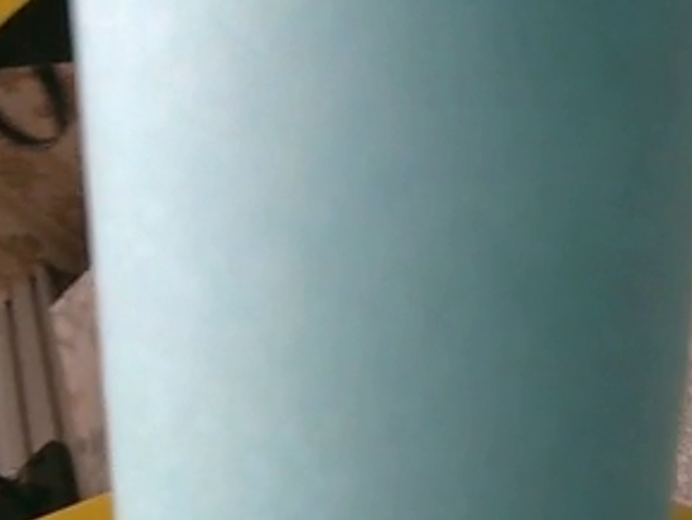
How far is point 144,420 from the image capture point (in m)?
0.051

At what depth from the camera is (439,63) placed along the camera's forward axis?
1.63 inches

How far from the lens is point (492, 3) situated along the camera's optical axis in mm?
41

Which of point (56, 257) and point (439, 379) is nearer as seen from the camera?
point (439, 379)

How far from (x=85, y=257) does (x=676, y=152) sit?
2.745 ft

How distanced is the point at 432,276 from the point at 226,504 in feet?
0.053

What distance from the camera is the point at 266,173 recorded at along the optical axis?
44mm

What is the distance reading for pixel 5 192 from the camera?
30.92 inches

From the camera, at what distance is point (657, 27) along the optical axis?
0.044 meters

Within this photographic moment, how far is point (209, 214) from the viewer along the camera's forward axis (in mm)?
45

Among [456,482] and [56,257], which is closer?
[456,482]

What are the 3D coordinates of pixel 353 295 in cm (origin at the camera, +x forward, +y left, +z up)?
(4.5, 0.0, -0.2)

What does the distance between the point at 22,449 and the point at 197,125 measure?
27.38 inches

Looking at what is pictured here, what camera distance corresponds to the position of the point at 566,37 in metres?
0.042

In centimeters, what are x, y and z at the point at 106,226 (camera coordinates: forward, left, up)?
(4.9, 1.3, 0.2)

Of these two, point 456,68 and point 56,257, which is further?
point 56,257

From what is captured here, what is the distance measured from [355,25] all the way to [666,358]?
2.5cm

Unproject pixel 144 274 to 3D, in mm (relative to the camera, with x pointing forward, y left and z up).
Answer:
(48, 10, -1)

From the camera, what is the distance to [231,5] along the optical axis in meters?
0.042
